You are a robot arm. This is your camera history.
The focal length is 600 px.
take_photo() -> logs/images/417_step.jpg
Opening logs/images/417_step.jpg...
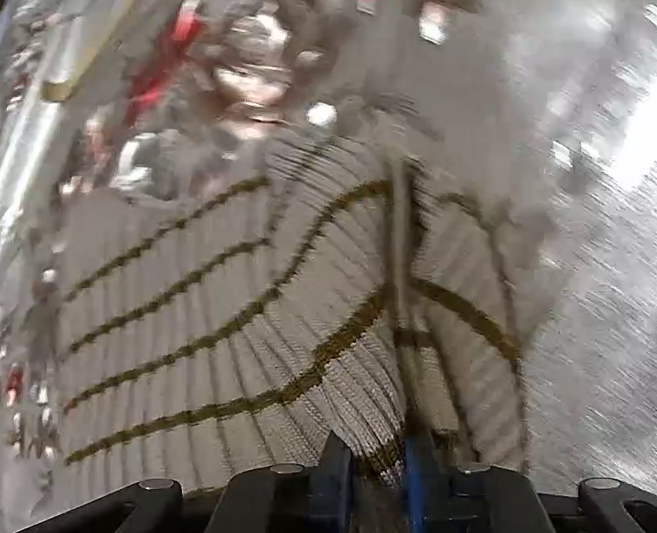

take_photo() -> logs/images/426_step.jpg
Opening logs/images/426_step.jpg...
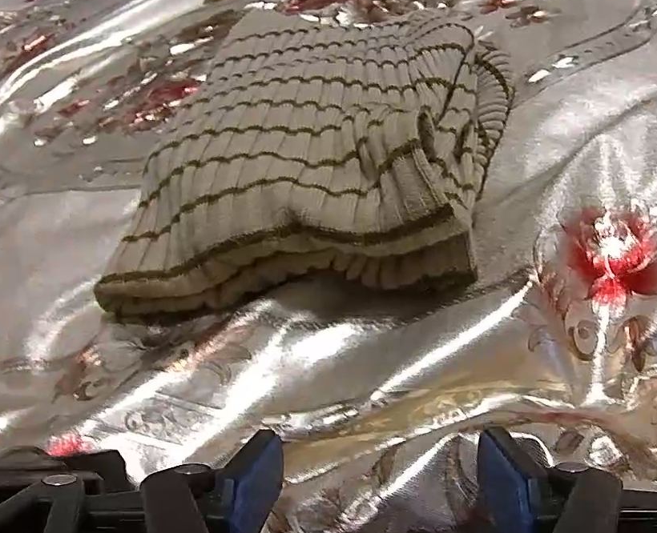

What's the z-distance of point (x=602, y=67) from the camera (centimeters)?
33.3
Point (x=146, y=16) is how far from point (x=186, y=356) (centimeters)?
59.2
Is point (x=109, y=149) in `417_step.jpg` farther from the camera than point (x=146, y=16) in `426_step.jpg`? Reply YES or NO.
NO
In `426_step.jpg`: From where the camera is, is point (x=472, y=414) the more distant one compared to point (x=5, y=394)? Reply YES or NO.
NO
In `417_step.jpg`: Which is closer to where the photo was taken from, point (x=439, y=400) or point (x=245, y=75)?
point (x=439, y=400)
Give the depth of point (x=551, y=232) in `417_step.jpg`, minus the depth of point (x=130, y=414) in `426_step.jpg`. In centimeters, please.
-5.6
